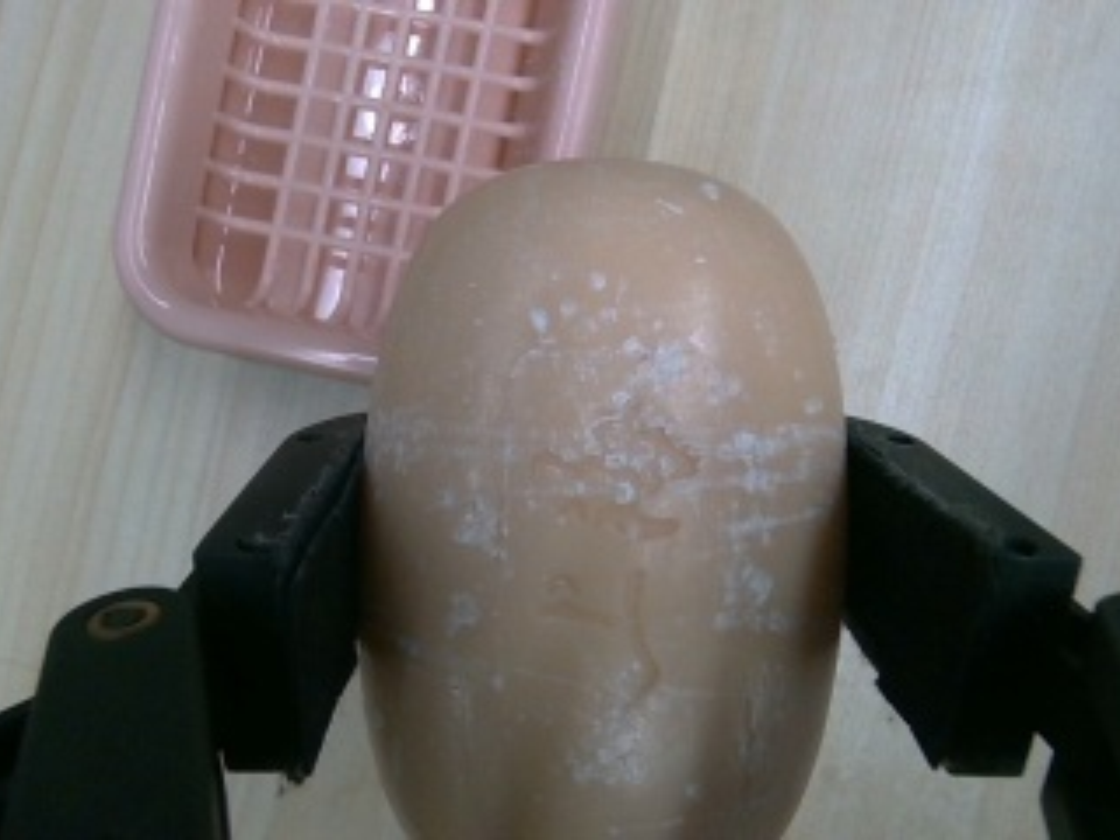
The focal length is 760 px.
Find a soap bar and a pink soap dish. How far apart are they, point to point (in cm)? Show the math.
Soap bar: pixel (603, 449), depth ≈ 7.4 cm
Pink soap dish: pixel (334, 113), depth ≈ 15.9 cm
Gap across the image ≈ 8.3 cm
Depth gap = 15.9 − 7.4 = 8.5 cm
Straight-line distance = √(gap across the image² + depth gap²) = √(8.3² + 8.5²) = 11.9 cm
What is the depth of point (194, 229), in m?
0.152
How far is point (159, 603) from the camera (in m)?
0.068
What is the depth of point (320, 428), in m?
0.094
